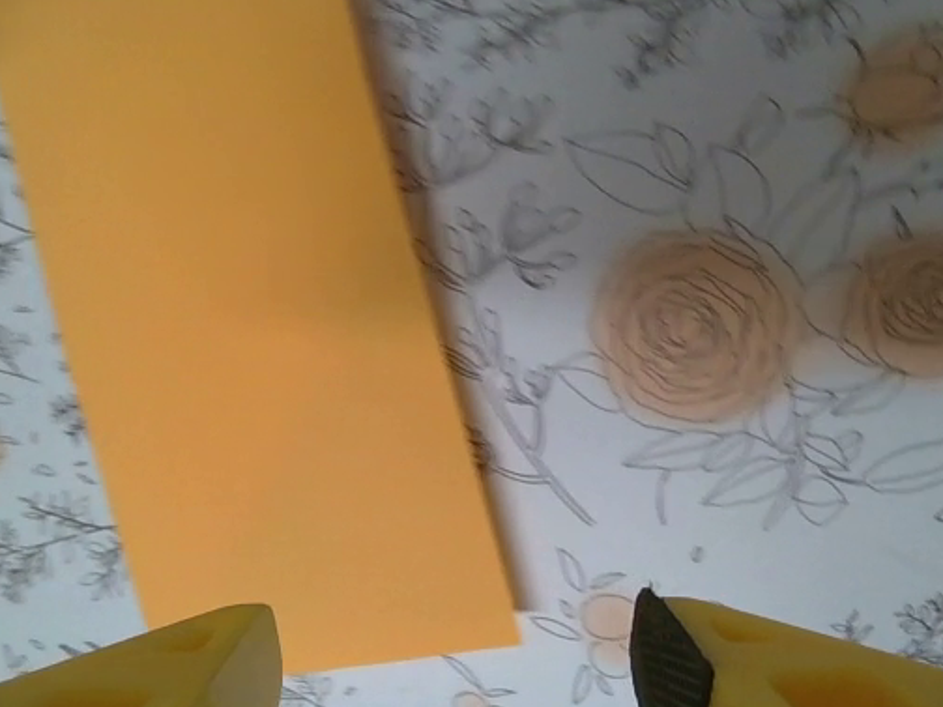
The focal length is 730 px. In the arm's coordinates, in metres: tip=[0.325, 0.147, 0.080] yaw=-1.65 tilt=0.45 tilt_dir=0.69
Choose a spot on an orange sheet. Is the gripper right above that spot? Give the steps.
Orange sheet: pixel (236, 281)
Spot straight below the gripper: (559, 482)
Offset right in the picture ≈ -0.077 m
Offset up in the picture ≈ 0.044 m
Picture right, in the arm's axes = (cos(yaw), sin(yaw)) = (cos(-1.65), sin(-1.65)) = (-0.079, -0.997)
Picture up, in the arm's axes = (-sin(yaw), cos(yaw)) = (0.997, -0.079)
Move = offset right · picture right + offset up · picture up = -0.077 · (-0.079, -0.997) + 0.044 · (0.997, -0.079) = (0.050, 0.073) m
Target = tip + move = (0.325, 0.147) + (0.050, 0.073) = (0.375, 0.220) m
Length of the move = √(0.050² + 0.073²) = 0.088 m
Lined up (within 0.02 m)? 0.088 ≥ 0.02, so no
